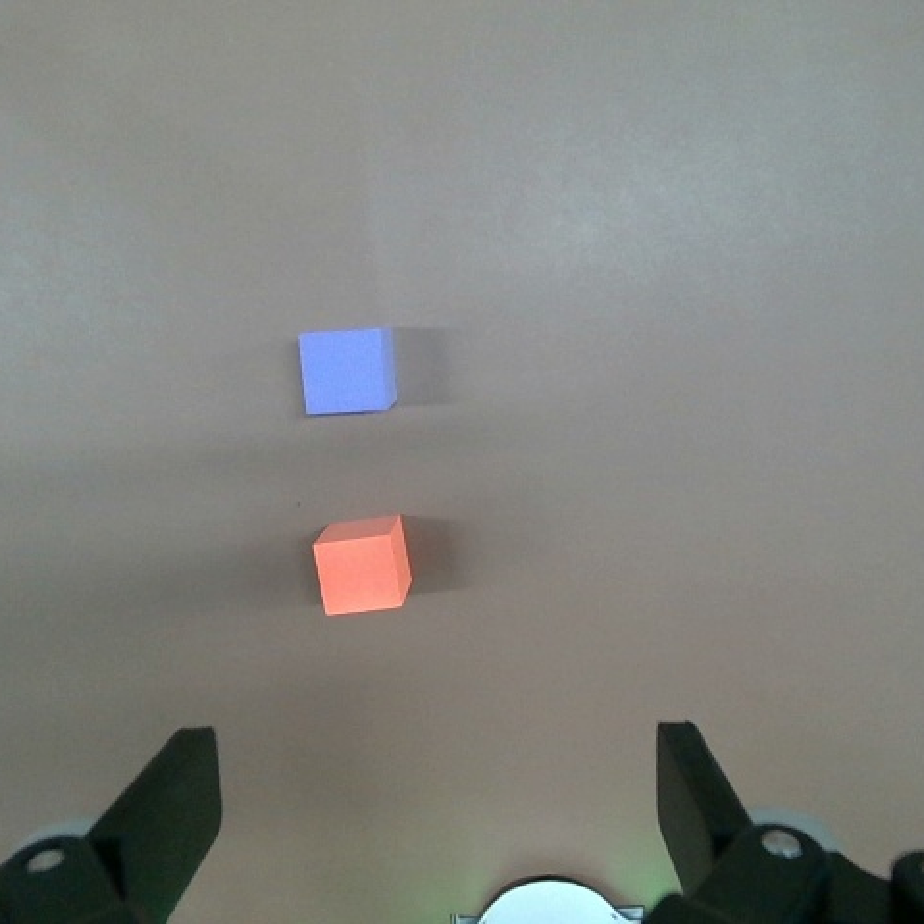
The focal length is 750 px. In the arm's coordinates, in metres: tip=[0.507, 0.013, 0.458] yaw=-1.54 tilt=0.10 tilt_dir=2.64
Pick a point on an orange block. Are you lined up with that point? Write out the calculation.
Orange block: at (360, 553)
Where the gripper would land: (497, 425)
Gap right in the picture ≈ -0.104 m
Gap up in the picture ≈ -0.090 m
Picture right, in the arm's axes = (cos(yaw), sin(yaw)) = (cos(-1.54), sin(-1.54)) = (0.031, -1.000)
Picture up, in the arm's axes = (-sin(yaw), cos(yaw)) = (1.000, 0.031)
Move = gap right × picture right + gap up × picture up = -0.104 × (0.031, -1.000) + (-0.090) × (1.000, 0.031) = (-0.093, 0.101) m
Target = tip + move = (0.507, 0.013) + (-0.093, 0.101) = (0.414, 0.114) m
Length of the move = √((-0.093)² + 0.101²) = 0.137 m
Lined up (within 0.02 m)? 0.137 ≥ 0.02, so no
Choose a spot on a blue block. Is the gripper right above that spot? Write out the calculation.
Blue block: at (349, 364)
Where the gripper would land: (497, 425)
Gap right in the picture ≈ -0.105 m
Gap up in the picture ≈ 0.055 m
Picture right, in the arm's axes = (cos(yaw), sin(yaw)) = (cos(-1.54), sin(-1.54)) = (0.031, -1.000)
Picture up, in the arm's axes = (-sin(yaw), cos(yaw)) = (1.000, 0.031)
Move = gap right × picture right + gap up × picture up = -0.105 × (0.031, -1.000) + 0.055 × (1.000, 0.031) = (0.052, 0.107) m
Target = tip + move = (0.507, 0.013) + (0.052, 0.107) = (0.559, 0.120) m
Length of the move = √(0.052² + 0.107²) = 0.119 m
Lined up (within 0.02 m)? 0.119 ≥ 0.02, so no
